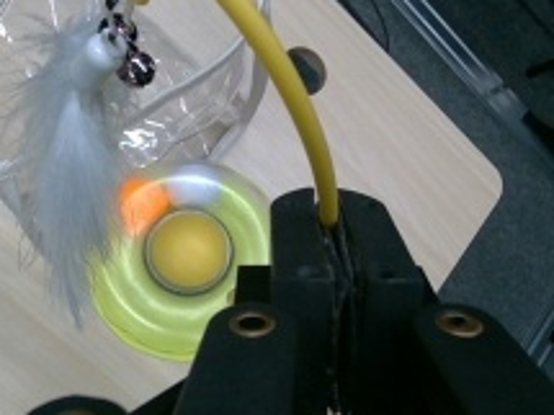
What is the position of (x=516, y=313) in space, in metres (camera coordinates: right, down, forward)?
(0.607, 0.268, 1.421)

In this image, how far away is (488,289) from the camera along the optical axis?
1401mm

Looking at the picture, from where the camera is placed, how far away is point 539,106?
150.5cm

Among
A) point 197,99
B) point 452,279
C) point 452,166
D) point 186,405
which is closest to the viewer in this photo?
point 186,405

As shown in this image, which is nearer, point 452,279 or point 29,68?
point 29,68

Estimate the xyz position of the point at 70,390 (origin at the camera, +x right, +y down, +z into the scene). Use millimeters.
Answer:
(-165, 147, 448)

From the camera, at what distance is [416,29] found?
1401 millimetres

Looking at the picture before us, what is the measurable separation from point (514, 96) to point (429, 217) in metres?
1.05

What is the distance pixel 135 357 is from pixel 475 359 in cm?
44.0

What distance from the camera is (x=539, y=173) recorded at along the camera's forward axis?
4.862ft

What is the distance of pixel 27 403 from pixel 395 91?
0.45 meters

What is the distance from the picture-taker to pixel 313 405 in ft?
0.28

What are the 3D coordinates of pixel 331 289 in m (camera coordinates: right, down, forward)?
(0.008, 0.012, 0.081)

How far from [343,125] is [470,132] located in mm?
962

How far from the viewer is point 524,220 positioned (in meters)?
1.45

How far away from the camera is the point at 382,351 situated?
0.08 m

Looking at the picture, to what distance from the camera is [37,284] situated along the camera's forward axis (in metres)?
0.45

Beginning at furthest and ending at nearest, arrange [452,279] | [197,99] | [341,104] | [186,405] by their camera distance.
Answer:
1. [452,279]
2. [341,104]
3. [197,99]
4. [186,405]

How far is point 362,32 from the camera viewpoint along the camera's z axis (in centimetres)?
58.3

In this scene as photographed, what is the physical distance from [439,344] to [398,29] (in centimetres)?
142.1

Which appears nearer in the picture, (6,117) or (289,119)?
(6,117)

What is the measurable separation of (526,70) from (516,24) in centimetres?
13.1

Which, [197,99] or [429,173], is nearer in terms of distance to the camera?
[197,99]
